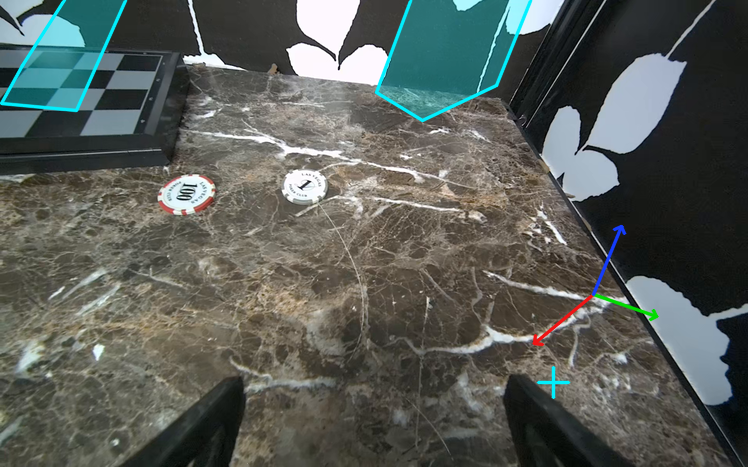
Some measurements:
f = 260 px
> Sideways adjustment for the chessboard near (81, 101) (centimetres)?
23.9 cm left
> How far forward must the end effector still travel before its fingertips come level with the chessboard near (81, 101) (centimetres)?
17.5 cm
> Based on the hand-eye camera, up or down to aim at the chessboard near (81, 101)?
Up
